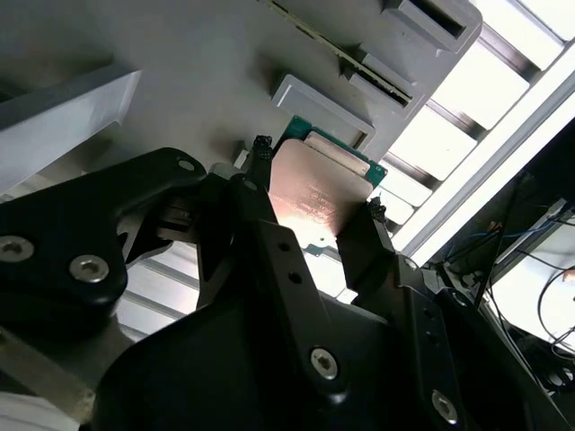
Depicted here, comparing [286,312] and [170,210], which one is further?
[170,210]

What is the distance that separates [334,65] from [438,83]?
0.190 feet

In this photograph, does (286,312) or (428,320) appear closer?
(286,312)

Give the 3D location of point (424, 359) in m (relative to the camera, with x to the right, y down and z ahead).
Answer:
(0.029, 0.031, 0.075)

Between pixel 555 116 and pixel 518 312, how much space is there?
134.7cm

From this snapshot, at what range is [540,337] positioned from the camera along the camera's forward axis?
1351mm

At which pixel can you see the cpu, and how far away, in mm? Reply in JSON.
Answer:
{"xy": [315, 192], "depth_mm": 145}

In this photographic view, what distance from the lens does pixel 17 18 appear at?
179 mm

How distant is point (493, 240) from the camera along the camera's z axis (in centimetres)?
116.3

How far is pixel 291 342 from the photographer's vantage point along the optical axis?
0.063 m

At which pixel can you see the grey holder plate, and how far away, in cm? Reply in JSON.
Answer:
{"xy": [162, 54], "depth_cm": 18.6}

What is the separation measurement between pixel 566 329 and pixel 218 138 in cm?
163.6

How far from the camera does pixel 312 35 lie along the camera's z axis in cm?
17.0

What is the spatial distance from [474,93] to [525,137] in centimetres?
4.6

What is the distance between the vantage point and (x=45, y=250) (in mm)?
63

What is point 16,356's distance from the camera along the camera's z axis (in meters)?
0.056

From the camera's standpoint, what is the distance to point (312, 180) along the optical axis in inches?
5.59

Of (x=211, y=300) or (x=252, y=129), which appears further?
(x=252, y=129)

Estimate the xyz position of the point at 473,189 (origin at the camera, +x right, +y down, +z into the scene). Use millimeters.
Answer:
(123, -16, 233)
